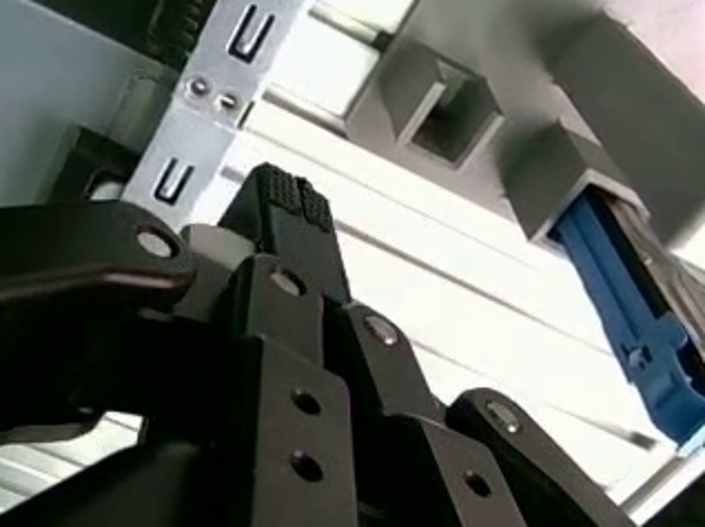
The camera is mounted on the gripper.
Of the spot at pixel (x=657, y=355) and the spot at pixel (x=207, y=158), the one sitting further away is the spot at pixel (x=657, y=355).
Relative to the camera, the spot at pixel (x=519, y=91) sits at a depth of 0.369 m.
Measured from the camera, the spot at pixel (x=371, y=49) is 0.359 m away.
A string stretched from the spot at pixel (x=657, y=355) to the spot at pixel (x=45, y=38) would measure 0.198 m.
The depth of the spot at pixel (x=9, y=9) is 0.184 m.
The direct distance between the spot at pixel (x=519, y=91) and the spot at pixel (x=9, y=9) works out to 0.233 m.
